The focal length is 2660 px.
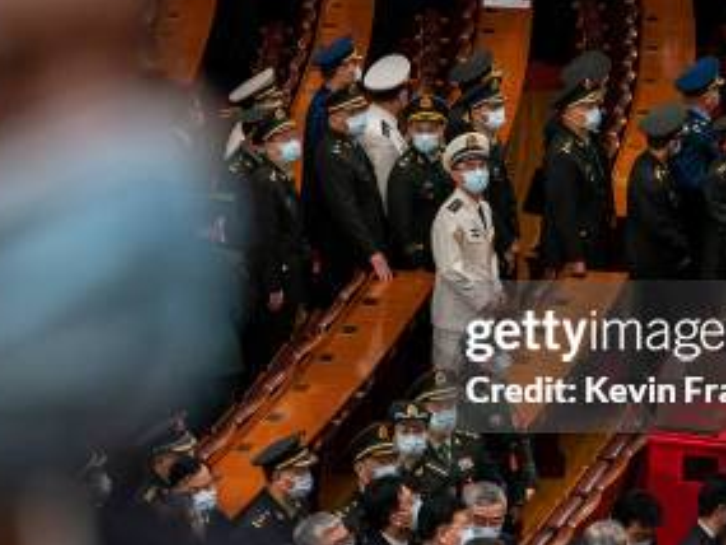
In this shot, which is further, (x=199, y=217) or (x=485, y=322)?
(x=485, y=322)

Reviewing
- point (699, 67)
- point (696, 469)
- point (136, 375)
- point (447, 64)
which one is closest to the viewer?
point (136, 375)

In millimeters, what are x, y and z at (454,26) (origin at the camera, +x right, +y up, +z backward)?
(571, 1530, -16556)

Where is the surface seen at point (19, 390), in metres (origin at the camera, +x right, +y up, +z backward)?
(-0.12, -0.04, -0.92)

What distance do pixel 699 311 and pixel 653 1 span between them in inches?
165

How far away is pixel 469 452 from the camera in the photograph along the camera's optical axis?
11312 mm

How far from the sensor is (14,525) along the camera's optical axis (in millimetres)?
960

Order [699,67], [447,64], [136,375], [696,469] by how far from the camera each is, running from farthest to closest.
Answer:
[447,64], [699,67], [696,469], [136,375]

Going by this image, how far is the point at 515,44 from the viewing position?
1572 cm

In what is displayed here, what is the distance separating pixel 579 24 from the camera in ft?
55.2

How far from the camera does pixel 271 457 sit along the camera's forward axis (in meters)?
10.7

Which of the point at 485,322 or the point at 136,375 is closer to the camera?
the point at 136,375

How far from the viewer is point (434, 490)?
1094 centimetres

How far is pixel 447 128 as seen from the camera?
1375 centimetres

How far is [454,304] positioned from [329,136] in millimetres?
1641

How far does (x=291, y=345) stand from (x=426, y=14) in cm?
421

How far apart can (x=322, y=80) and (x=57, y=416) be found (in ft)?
47.5

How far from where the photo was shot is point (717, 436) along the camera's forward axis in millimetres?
11250

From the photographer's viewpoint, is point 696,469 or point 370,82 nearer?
point 696,469

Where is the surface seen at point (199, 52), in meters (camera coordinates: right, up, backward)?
(-1.02, 1.38, -16.57)

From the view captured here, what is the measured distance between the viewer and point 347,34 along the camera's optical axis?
638 inches

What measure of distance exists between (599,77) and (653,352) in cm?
169

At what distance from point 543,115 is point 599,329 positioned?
4.00 meters
